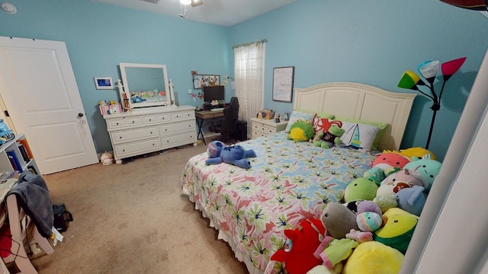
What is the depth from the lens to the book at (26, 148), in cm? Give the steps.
Edges: (21, 139), (33, 158)
Real size across the view: about 26.5 cm
Size in pixels = sqrt((33 - 21)^2 + (158 - 139)^2) = 22 px
Focal length: about 180 px
Depth = focal length * real size / size in pixels = 180 * 26.5 / 22 = 216.8 cm
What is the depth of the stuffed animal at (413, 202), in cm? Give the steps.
Edges: (416, 185), (416, 215)
Real size across the view: about 18.1 cm
Size in pixels = 215 - 185 = 30 px
Depth = focal length * real size / size in pixels = 180 * 18.1 / 30 = 108.6 cm
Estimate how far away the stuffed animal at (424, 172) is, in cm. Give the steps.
Edges: (405, 164), (430, 189)
Real size across the view: about 25.6 cm
Size in pixels = sqrt((430 - 405)^2 + (189 - 164)^2) = 35 px
Depth = focal length * real size / size in pixels = 180 * 25.6 / 35 = 131.7 cm
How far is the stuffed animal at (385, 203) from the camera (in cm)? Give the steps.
Edges: (373, 201), (397, 201)
Real size across the view: about 14.8 cm
Size in pixels = 397 - 373 = 24 px
Depth = focal length * real size / size in pixels = 180 * 14.8 / 24 = 111.0 cm
